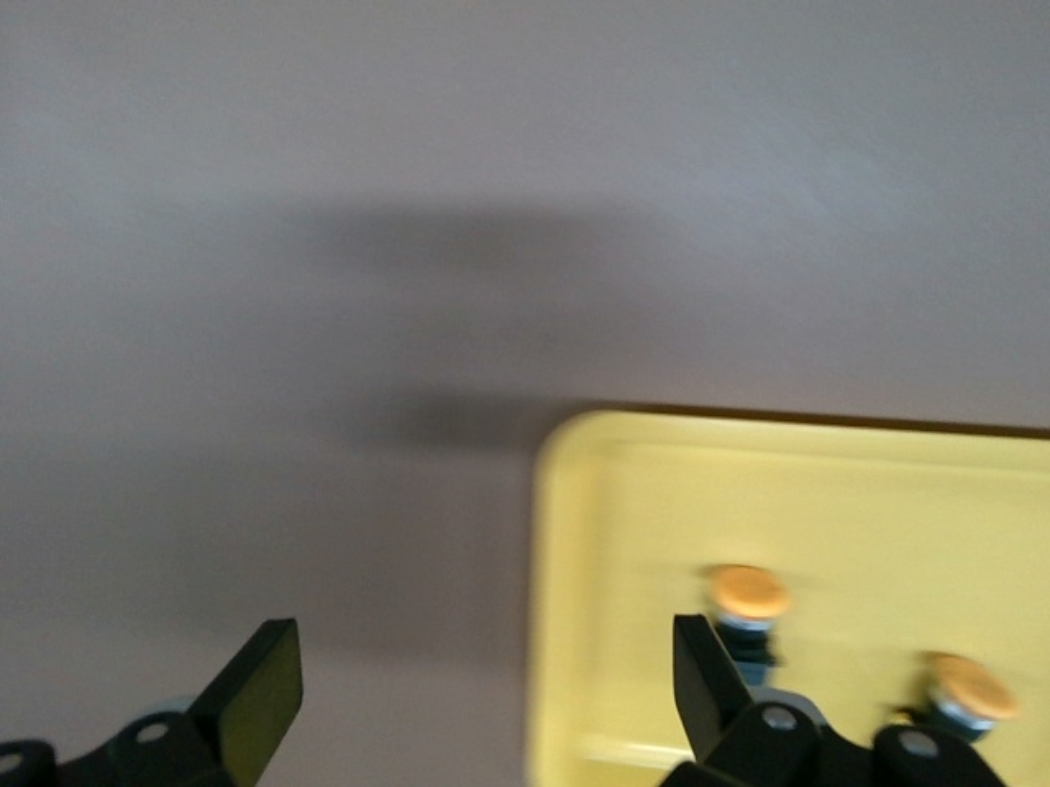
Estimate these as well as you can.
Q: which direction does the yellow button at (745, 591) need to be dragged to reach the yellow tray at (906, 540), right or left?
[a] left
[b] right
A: [b]
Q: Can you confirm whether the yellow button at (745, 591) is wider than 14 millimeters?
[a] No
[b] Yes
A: [b]
